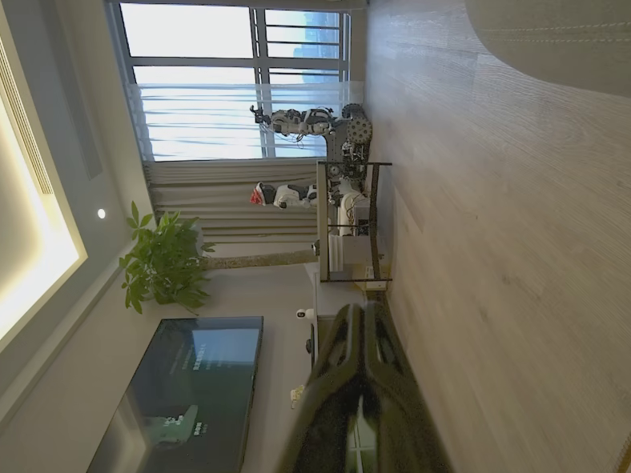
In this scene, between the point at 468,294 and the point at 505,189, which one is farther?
the point at 468,294

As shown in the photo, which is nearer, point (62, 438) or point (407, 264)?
point (407, 264)

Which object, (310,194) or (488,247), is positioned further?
(310,194)

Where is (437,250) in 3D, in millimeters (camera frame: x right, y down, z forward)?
(491, 56, 1559)

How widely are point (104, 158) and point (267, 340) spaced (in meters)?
2.44

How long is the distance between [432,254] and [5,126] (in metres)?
3.19

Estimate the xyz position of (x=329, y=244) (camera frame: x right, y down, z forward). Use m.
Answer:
(0.097, 0.057, 2.656)

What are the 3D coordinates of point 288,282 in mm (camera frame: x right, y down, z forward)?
(-221, 399, 3419)

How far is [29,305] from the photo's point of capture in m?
3.08

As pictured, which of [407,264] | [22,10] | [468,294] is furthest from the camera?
[22,10]

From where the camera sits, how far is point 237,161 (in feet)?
13.13

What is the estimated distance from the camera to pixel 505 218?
97.5 centimetres

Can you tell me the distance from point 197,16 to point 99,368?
2.98 metres

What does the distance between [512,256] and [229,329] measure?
2406 millimetres

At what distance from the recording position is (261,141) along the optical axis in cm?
397.1

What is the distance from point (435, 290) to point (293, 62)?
287.5 centimetres

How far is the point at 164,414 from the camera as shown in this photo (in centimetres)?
245.1

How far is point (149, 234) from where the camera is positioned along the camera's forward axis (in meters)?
3.66

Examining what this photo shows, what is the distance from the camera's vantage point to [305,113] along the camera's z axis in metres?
3.39

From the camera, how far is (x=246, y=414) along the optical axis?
2352mm

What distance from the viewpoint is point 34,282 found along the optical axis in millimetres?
3297

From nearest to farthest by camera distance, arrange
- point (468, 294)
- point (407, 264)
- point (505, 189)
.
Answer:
point (505, 189) → point (468, 294) → point (407, 264)

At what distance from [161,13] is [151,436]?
336.0cm
